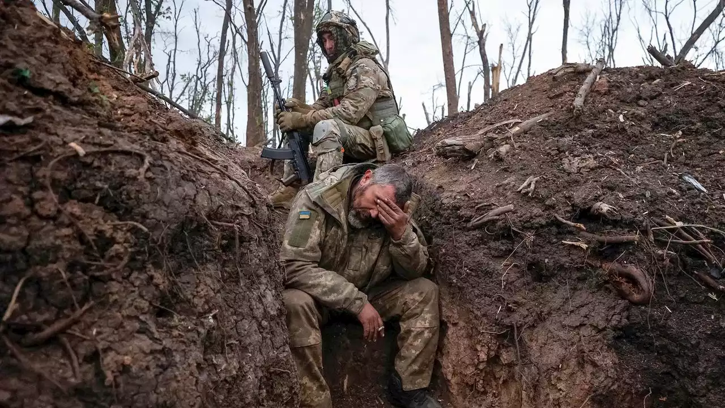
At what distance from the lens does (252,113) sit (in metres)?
9.91

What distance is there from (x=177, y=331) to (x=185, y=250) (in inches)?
14.2

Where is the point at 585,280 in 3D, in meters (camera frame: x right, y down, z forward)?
(1.45, 0.50, 3.17)

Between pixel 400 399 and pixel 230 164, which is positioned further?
pixel 400 399

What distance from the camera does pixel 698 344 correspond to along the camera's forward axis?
2.81 metres

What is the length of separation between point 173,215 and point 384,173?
5.03 feet

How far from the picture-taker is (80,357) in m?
1.69

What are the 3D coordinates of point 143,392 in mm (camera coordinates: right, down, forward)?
(-799, 689, 1786)

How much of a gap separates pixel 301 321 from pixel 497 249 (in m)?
1.49

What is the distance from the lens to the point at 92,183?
1.88 meters

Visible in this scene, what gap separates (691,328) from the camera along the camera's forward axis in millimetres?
2855

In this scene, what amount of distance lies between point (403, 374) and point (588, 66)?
413 cm

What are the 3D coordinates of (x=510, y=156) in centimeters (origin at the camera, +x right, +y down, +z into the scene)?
(129, -41, 428)

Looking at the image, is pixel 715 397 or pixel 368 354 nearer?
pixel 715 397

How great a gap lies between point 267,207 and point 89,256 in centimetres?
112

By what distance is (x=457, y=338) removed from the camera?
338cm

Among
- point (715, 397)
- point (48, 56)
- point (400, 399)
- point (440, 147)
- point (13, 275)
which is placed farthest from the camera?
point (440, 147)

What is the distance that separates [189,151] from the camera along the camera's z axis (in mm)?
2445

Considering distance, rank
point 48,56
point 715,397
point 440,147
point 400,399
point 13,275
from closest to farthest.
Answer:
point 13,275 < point 48,56 < point 715,397 < point 400,399 < point 440,147

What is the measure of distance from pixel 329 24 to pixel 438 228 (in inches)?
125

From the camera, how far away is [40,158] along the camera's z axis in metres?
1.78

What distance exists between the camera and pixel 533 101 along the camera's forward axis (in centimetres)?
546

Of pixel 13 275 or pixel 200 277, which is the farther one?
pixel 200 277
